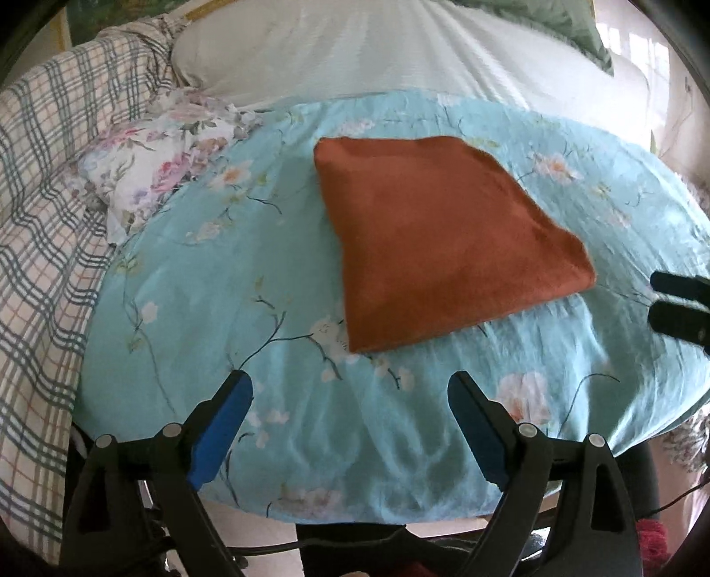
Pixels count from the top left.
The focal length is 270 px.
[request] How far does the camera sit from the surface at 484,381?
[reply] roughly 174 mm
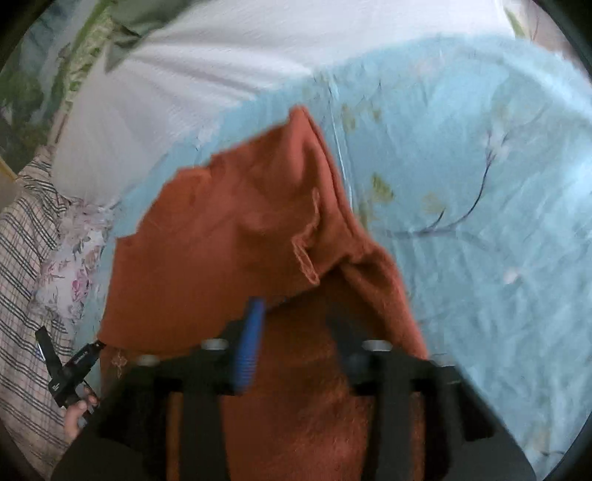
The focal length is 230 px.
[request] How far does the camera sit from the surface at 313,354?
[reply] roughly 118 mm
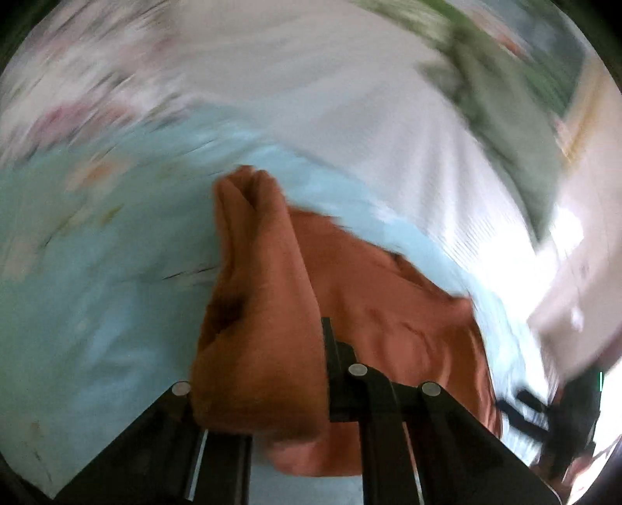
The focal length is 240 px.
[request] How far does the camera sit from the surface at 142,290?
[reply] roughly 161 mm
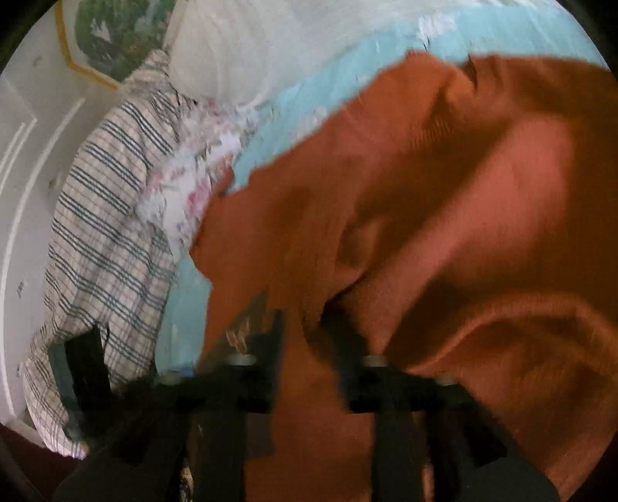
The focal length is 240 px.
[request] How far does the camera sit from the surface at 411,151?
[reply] roughly 169 mm
